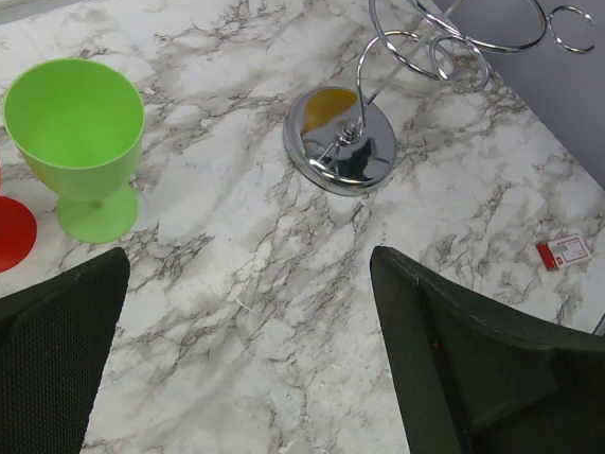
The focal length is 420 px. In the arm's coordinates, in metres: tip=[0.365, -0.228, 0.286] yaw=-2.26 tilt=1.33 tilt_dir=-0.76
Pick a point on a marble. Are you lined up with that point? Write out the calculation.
Marble: pixel (248, 350)
Where the gripper would land if lowered vertically: (178, 344)
Error right in the image ≈ 0.066 m
Error up in the image ≈ -0.004 m
Image right, in the arm's axes = (cos(yaw), sin(yaw)) = (cos(-2.26), sin(-2.26)) = (-0.636, -0.772)
Image up, in the arm's axes = (-sin(yaw), cos(yaw)) = (0.772, -0.636)
Move = error right * image right + error up * image up = 0.066 * (-0.636, -0.772) + (-0.004) * (0.772, -0.636) = (-0.045, -0.048) m
Target = tip + move = (0.365, -0.228) + (-0.045, -0.048) = (0.320, -0.276) m
Distance to move = sqrt((-0.045)^2 + (-0.048)^2) = 0.066 m
Lined up (within 0.02 m)? 0.066 >= 0.02, so no
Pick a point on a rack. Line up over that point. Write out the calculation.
Rack: pixel (340, 138)
Where the gripper would land if lowered vertically: (178, 344)
Error right in the image ≈ 0.168 m
Error up in the image ≈ 0.237 m
Image right, in the arm's axes = (cos(yaw), sin(yaw)) = (cos(-2.26), sin(-2.26)) = (-0.636, -0.772)
Image up, in the arm's axes = (-sin(yaw), cos(yaw)) = (0.772, -0.636)
Move = error right * image right + error up * image up = 0.168 * (-0.636, -0.772) + 0.237 * (0.772, -0.636) = (0.076, -0.280) m
Target = tip + move = (0.365, -0.228) + (0.076, -0.280) = (0.441, -0.508) m
Distance to move = sqrt(0.076^2 + (-0.280)^2) = 0.290 m
Lined up to begin with (within 0.02 m)? 0.290 >= 0.02, so no
